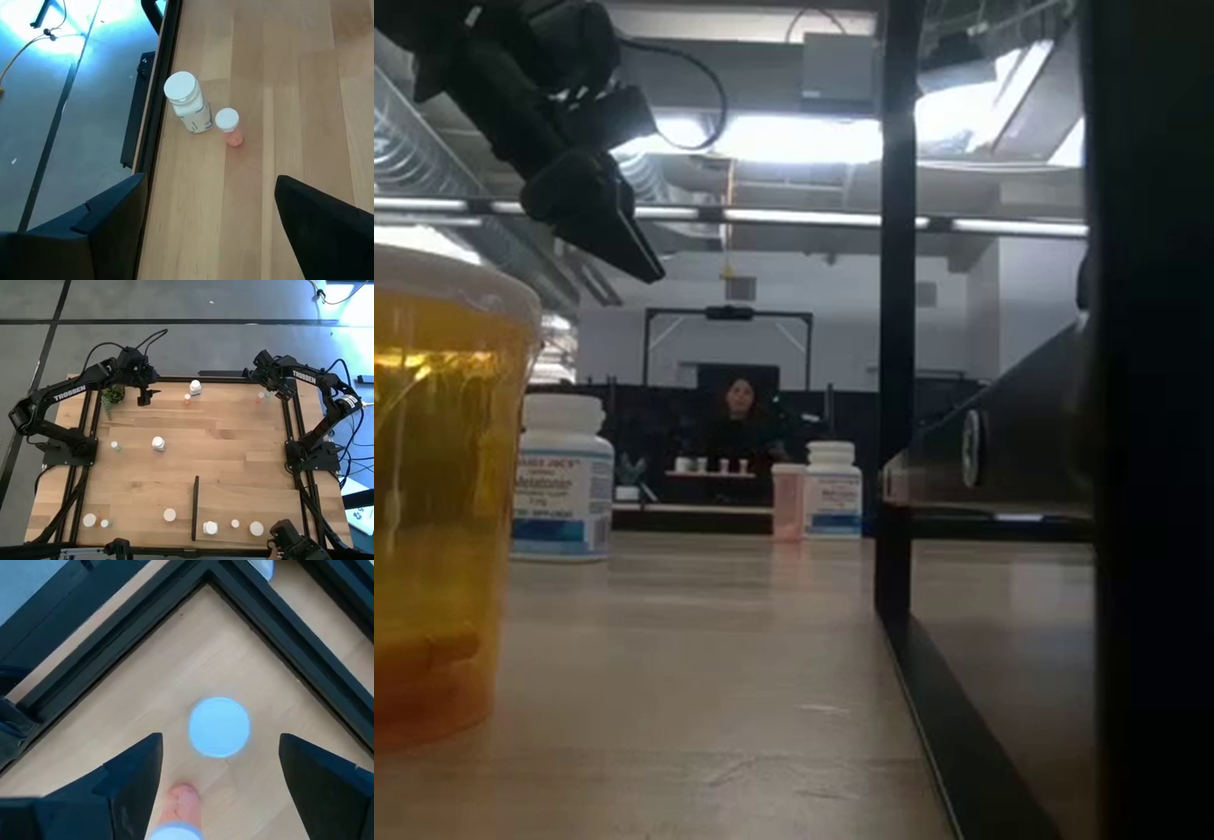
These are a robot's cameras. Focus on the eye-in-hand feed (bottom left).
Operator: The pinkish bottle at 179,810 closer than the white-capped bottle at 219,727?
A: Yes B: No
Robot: B
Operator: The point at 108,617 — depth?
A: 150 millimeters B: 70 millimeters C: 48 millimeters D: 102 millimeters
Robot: A
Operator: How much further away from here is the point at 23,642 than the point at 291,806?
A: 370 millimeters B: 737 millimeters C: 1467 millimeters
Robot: A
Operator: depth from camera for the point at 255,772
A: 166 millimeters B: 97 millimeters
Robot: A
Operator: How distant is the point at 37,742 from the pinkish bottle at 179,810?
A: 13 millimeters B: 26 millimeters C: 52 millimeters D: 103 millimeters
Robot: D
